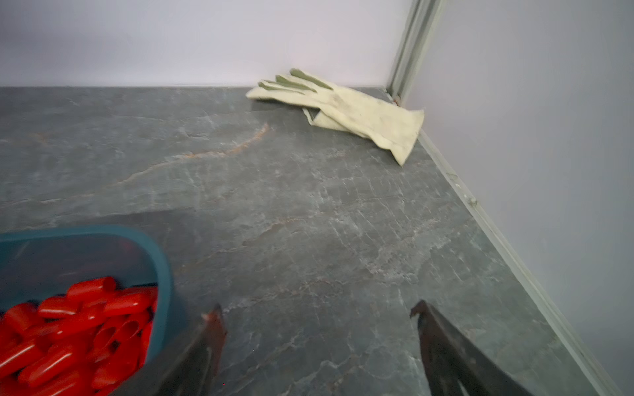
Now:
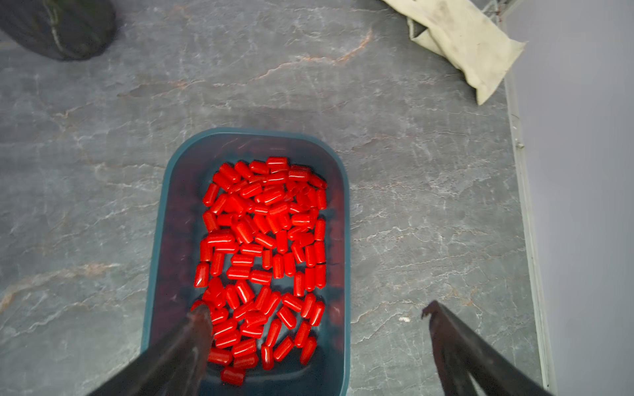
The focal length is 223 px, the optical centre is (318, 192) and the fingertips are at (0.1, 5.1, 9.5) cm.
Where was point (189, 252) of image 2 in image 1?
out of view
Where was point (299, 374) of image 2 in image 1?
out of view
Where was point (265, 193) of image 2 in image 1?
[48, 355]
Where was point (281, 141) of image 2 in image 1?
[82, 247]
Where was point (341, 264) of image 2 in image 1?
out of view
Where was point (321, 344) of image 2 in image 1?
out of view
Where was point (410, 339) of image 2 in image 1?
out of view
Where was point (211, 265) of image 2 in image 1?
out of view
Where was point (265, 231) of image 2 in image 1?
out of view
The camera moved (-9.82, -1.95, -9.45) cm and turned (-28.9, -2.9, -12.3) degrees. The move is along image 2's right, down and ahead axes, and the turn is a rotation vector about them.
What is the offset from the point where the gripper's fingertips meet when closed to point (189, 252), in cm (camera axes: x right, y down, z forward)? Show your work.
In image 1: out of view, so can't triangulate
Depth ≈ 22.5 cm
Right of the camera ≈ -13.1 cm
Down from the camera ≈ 5.6 cm
From the fingertips = (right, down, depth) − fingertips = (-13.1, 5.6, 22.5) − (0.1, 5.1, 9.5) = (-13.2, 0.5, 13.0) cm
If I closed now, would that point be between the fingertips? no
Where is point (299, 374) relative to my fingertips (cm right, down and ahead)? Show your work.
In image 1: out of view, so can't triangulate
Depth ≈ 22.9 cm
Right of the camera ≈ -1.9 cm
Down from the camera ≈ 17.5 cm
From the fingertips = (right, down, depth) − fingertips = (-1.9, 17.5, 22.9) − (0.1, 5.1, 9.5) = (-2.0, 12.4, 13.4) cm
If I closed now, would that point be between the fingertips? no
